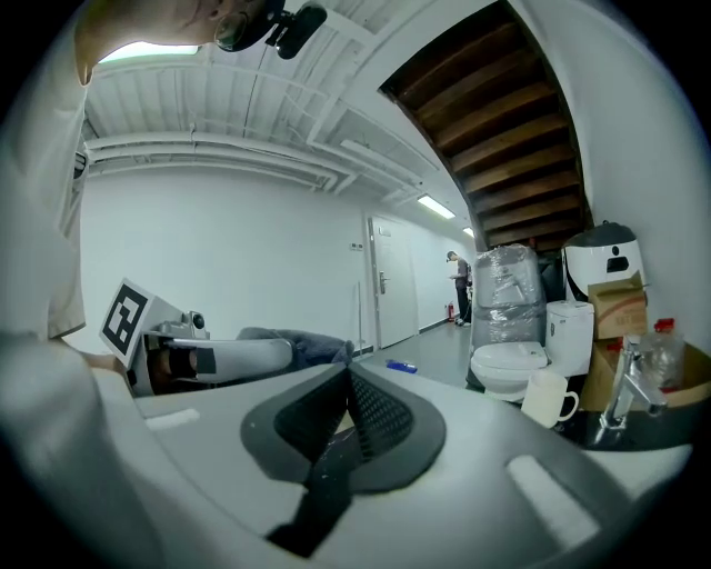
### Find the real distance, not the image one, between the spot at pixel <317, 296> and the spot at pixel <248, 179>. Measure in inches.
61.8

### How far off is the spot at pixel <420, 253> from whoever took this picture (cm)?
306.7

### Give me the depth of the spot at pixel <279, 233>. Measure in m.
1.726

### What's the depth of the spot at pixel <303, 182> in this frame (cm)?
182.8

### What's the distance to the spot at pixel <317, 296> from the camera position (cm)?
188.4

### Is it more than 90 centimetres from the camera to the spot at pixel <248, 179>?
yes

